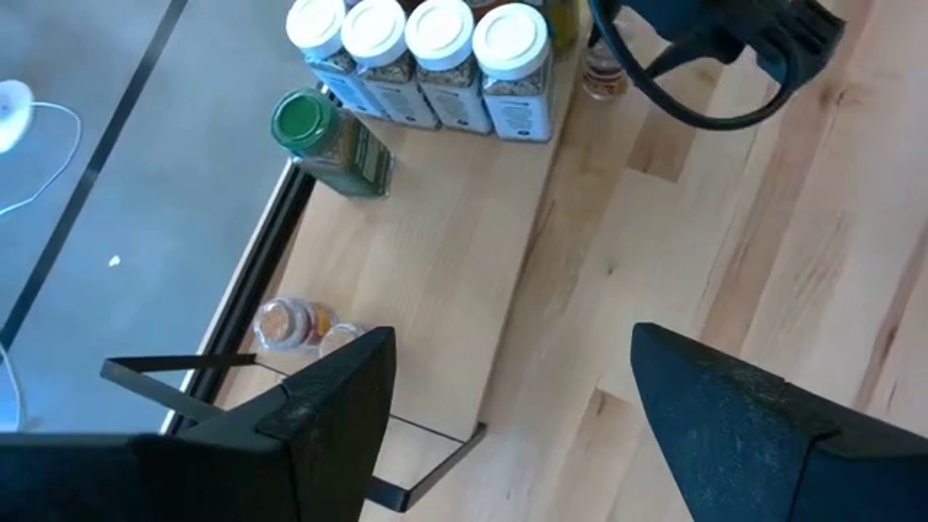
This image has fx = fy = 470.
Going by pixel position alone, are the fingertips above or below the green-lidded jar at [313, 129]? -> The fingertips appear below the green-lidded jar at [313, 129] in the image.
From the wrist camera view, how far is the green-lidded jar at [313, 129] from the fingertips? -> The gap is 23.9 centimetres.
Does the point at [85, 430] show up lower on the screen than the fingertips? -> Yes.
